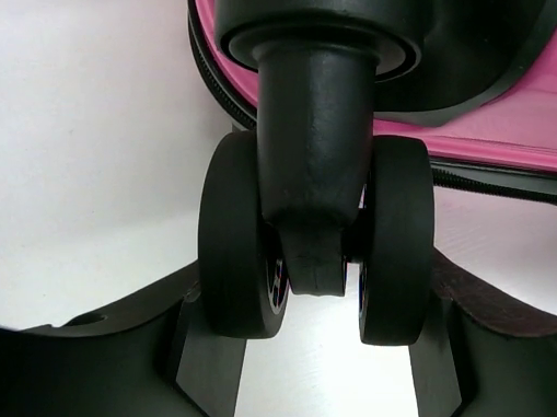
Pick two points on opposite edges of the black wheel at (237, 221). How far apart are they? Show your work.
Physical size ~ 4.7 cm
Edge pixels: (229, 135), (250, 339)
Size in the image = sqrt((250 - 229)**2 + (339 - 135)**2) = 205 px
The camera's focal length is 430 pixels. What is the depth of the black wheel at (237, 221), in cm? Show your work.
Depth = focal length * physical size / size in the image = 430 * 4.7 / 205 = 9.9 cm
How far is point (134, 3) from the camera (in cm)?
28.0
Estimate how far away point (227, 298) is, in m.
0.092
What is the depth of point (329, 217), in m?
0.080
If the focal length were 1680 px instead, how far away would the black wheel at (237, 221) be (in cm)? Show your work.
Depth = focal length * physical size / size in the image = 1680 * 4.7 / 205 = 38.5 cm
